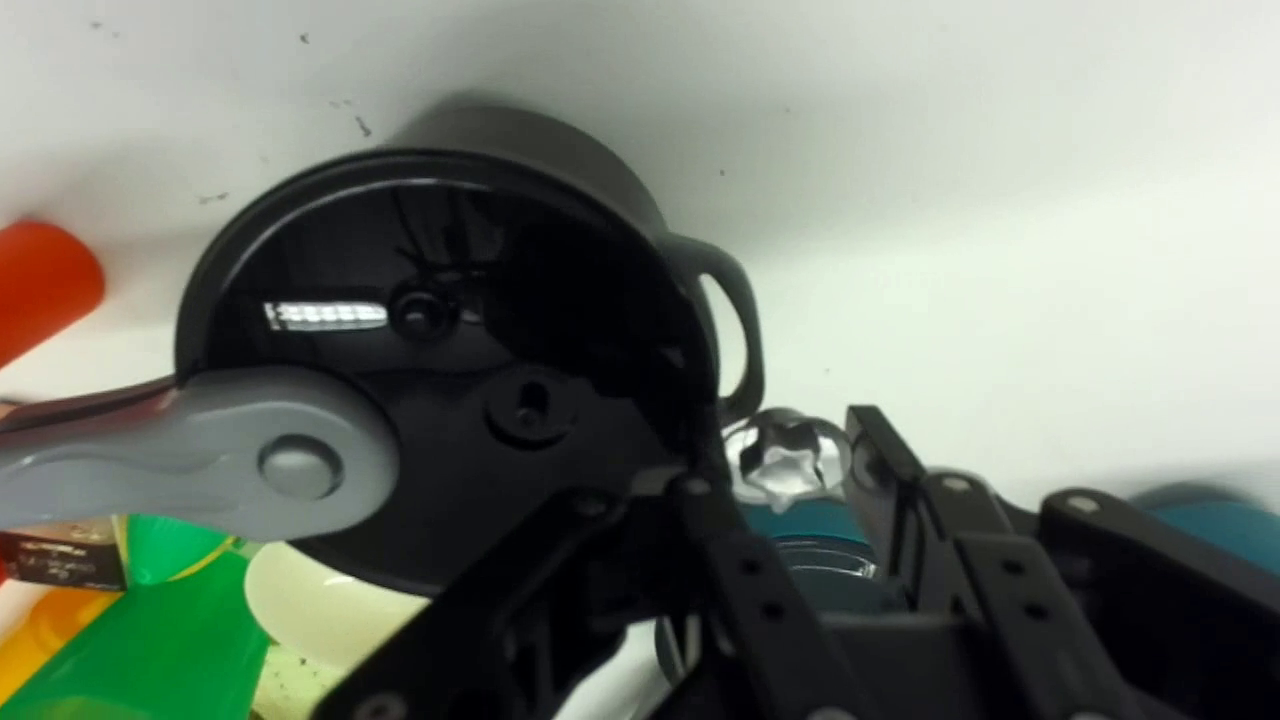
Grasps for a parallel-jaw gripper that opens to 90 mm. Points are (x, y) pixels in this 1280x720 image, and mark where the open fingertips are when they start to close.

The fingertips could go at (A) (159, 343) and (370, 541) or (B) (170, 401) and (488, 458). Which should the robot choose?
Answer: A

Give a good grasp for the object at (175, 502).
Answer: [[224, 298], [313, 576]]

